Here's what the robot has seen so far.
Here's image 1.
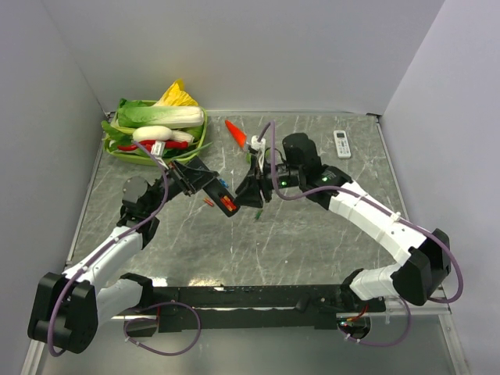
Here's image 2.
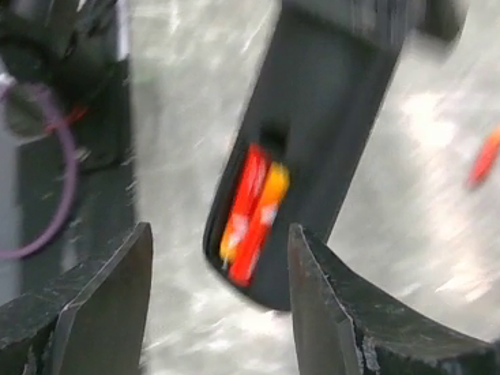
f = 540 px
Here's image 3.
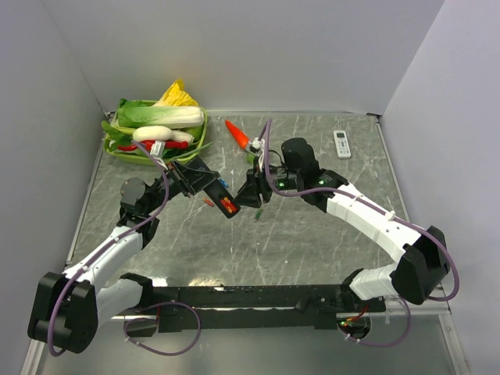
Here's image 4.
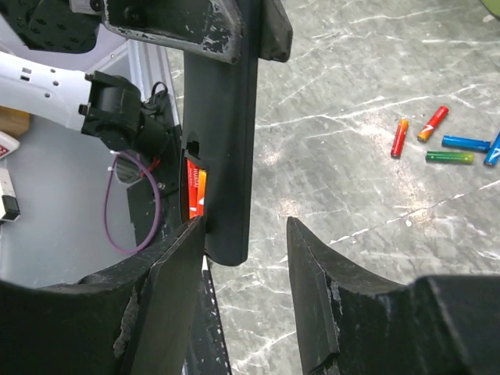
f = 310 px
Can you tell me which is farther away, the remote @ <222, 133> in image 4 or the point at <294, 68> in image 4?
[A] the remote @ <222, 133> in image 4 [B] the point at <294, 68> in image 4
B
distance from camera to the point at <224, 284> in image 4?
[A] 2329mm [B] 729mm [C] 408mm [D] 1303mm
C
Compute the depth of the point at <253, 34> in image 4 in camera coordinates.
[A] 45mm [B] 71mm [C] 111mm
C
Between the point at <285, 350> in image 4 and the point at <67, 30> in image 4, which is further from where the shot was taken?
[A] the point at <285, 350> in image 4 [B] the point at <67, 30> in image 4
A
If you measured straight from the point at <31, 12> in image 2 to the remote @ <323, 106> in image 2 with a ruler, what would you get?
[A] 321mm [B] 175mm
A
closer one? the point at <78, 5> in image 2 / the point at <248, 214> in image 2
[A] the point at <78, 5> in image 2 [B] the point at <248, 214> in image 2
B
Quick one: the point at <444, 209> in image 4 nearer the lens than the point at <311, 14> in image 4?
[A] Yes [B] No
A
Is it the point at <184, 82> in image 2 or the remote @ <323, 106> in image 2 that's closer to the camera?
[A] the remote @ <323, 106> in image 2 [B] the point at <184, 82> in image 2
A
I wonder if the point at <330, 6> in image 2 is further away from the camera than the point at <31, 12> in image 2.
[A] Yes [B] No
B
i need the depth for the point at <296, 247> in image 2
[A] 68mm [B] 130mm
B
